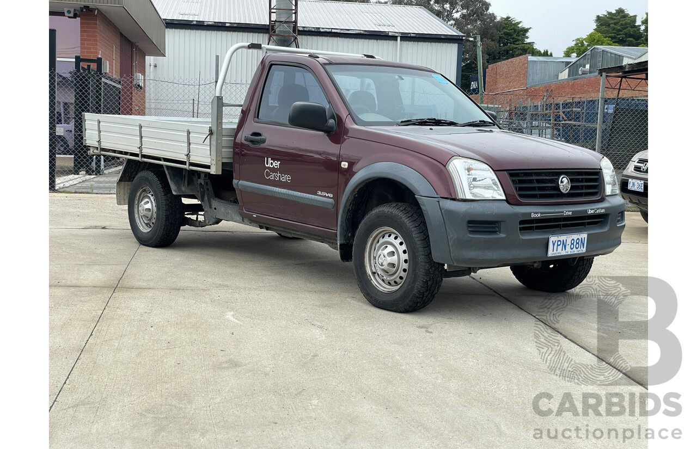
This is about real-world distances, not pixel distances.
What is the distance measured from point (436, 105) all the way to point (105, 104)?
1049 cm

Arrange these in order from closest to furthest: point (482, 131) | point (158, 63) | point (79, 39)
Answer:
point (482, 131)
point (79, 39)
point (158, 63)

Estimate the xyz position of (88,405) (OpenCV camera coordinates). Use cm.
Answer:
(-127, 88, 337)

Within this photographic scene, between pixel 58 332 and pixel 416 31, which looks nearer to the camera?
pixel 58 332

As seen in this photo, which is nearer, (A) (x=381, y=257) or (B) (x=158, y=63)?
(A) (x=381, y=257)

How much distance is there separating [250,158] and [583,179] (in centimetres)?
294

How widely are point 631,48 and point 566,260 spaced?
44.7 metres

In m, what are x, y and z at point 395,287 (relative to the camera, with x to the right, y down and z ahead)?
(0.35, 0.47, 5.18)

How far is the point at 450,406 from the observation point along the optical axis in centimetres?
351

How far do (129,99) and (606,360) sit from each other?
18.1 meters

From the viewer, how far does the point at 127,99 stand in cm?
1973

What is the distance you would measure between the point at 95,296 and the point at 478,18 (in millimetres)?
74691

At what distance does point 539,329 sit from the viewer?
16.2 ft

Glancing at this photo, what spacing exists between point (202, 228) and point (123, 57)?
47.8 feet

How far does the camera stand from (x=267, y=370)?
12.8 feet

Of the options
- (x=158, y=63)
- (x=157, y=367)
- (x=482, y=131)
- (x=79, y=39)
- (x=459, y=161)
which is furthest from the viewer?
(x=158, y=63)

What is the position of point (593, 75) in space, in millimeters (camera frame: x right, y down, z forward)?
(15401, -9388, 43312)

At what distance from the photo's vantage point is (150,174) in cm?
747

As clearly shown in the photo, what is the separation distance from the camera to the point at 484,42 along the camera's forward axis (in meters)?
73.2

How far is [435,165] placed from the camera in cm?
483

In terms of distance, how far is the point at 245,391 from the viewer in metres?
3.60

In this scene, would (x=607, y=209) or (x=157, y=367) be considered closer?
(x=157, y=367)

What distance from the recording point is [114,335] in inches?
175
